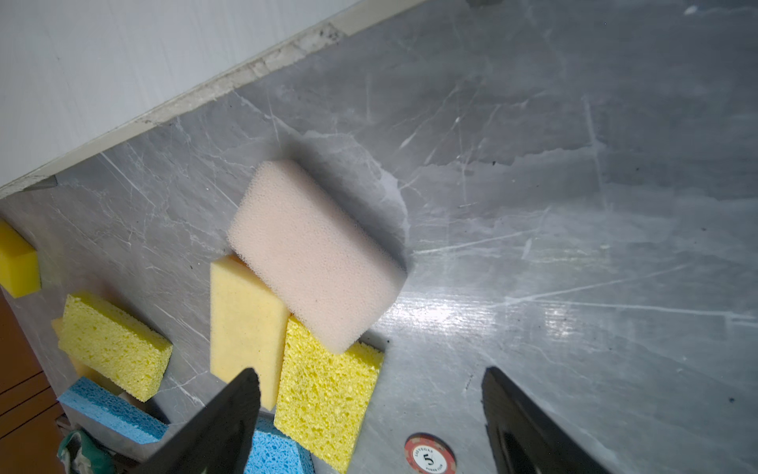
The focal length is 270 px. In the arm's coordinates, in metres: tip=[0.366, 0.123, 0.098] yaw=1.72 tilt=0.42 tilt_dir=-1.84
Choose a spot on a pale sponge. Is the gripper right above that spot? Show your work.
Pale sponge: at (338, 280)
Going straight down, the gripper lands at: (418, 274)
Offset right in the picture ≈ -0.045 m
Offset up in the picture ≈ 0.000 m
Picture right, in the arm's axes = (cos(yaw), sin(yaw)) = (cos(1.72), sin(1.72)) = (-0.149, 0.989)
Picture up, in the arm's axes = (-sin(yaw), cos(yaw)) = (-0.989, -0.149)
Move = offset right * picture right + offset up * picture up = -0.045 * (-0.149, 0.989) + 0.000 * (-0.989, -0.149) = (0.007, -0.045) m
New position = tip + move = (0.366, 0.123) + (0.007, -0.045) = (0.373, 0.078) m
Distance to move = sqrt(0.007^2 + (-0.045)^2) = 0.046 m
Lined up (within 0.02 m)? 0.046 >= 0.02, so no
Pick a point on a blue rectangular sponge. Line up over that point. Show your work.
Blue rectangular sponge: at (85, 397)
Going straight down, the gripper lands at: (418, 274)
Offset right in the picture ≈ -0.371 m
Offset up in the picture ≈ -0.192 m
Picture right, in the arm's axes = (cos(yaw), sin(yaw)) = (cos(1.72), sin(1.72)) = (-0.149, 0.989)
Picture up, in the arm's axes = (-sin(yaw), cos(yaw)) = (-0.989, -0.149)
Move = offset right * picture right + offset up * picture up = -0.371 * (-0.149, 0.989) + (-0.192) * (-0.989, -0.149) = (0.245, -0.338) m
New position = tip + move = (0.366, 0.123) + (0.245, -0.338) = (0.611, -0.215) m
Distance to move = sqrt(0.245^2 + (-0.338)^2) = 0.417 m
Lined up already (within 0.02 m)? 0.417 >= 0.02, so no
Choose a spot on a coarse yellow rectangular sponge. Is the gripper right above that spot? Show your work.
Coarse yellow rectangular sponge: at (111, 343)
Going straight down, the gripper lands at: (418, 274)
Offset right in the picture ≈ -0.331 m
Offset up in the picture ≈ -0.125 m
Picture right, in the arm's axes = (cos(yaw), sin(yaw)) = (cos(1.72), sin(1.72)) = (-0.149, 0.989)
Picture up, in the arm's axes = (-sin(yaw), cos(yaw)) = (-0.989, -0.149)
Move = offset right * picture right + offset up * picture up = -0.331 * (-0.149, 0.989) + (-0.125) * (-0.989, -0.149) = (0.173, -0.309) m
New position = tip + move = (0.366, 0.123) + (0.173, -0.309) = (0.539, -0.186) m
Distance to move = sqrt(0.173^2 + (-0.309)^2) = 0.354 m
Lined up (within 0.02 m)? 0.354 >= 0.02, so no
